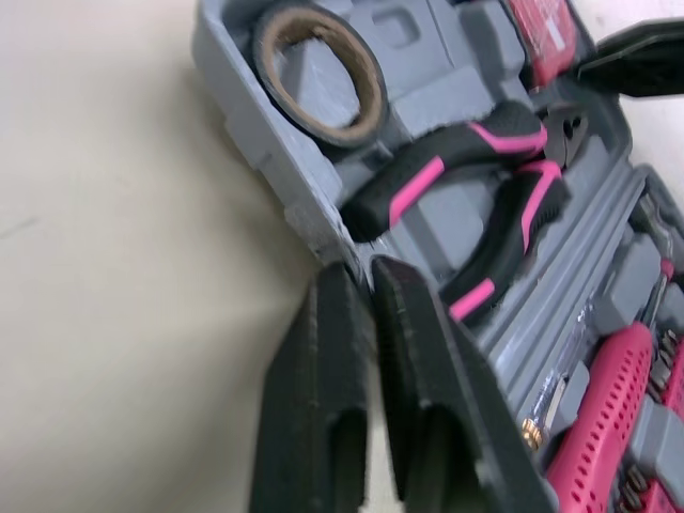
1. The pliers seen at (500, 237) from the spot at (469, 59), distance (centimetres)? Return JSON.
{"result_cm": 7.5}
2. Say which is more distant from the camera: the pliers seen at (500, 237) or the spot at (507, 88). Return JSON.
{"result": "spot at (507, 88)"}
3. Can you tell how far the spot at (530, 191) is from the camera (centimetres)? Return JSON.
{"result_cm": 14.3}
